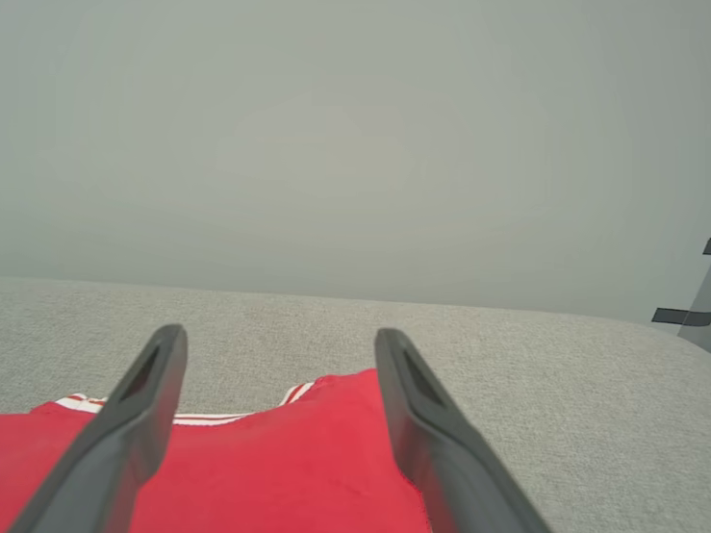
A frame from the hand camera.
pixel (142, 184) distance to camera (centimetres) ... 62
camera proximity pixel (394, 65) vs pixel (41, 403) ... pixel (41, 403)
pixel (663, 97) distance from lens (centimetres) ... 54
